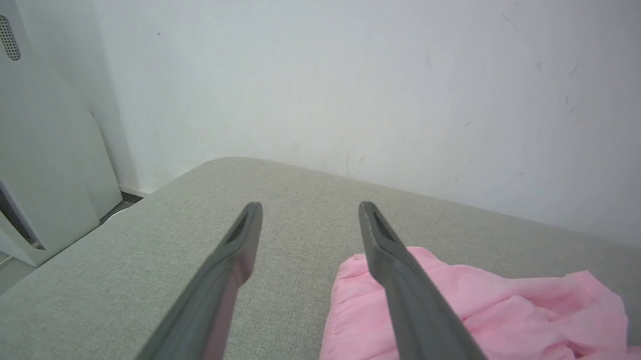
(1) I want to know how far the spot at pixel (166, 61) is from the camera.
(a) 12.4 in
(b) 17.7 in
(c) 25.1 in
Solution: c
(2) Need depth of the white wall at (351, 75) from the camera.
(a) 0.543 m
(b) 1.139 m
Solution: a
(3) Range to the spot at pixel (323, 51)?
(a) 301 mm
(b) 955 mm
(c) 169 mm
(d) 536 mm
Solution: d
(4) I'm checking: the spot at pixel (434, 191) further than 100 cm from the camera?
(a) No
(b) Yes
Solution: a
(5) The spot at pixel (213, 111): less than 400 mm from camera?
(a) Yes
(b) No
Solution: b
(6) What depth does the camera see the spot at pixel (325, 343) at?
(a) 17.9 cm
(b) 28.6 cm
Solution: a
